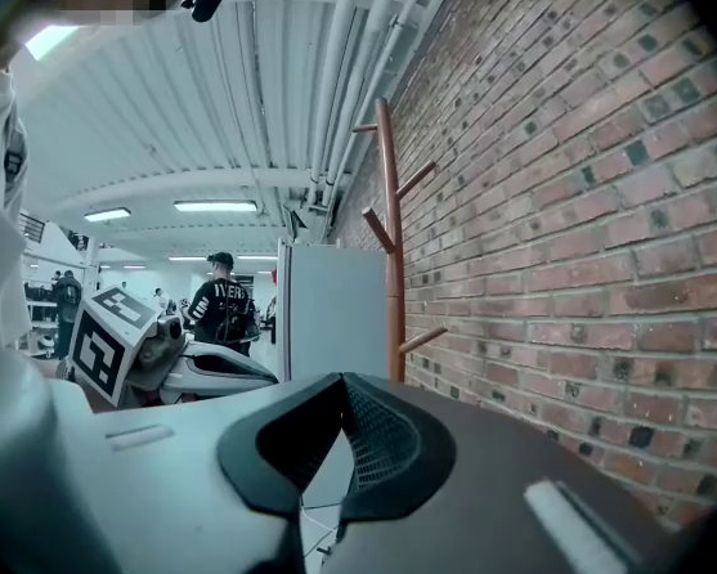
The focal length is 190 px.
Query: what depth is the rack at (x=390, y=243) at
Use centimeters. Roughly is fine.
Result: Depth: 32 centimeters.
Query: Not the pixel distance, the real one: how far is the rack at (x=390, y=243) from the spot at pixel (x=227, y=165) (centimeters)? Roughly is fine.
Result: I get 272 centimeters.
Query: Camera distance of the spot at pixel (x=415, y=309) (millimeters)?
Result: That's 860 millimeters.
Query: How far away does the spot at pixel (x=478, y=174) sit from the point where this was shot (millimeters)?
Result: Depth: 489 millimeters.
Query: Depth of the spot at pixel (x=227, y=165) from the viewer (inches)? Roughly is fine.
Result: It's about 74 inches away.
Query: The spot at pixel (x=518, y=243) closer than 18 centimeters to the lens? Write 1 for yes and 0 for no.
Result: 0
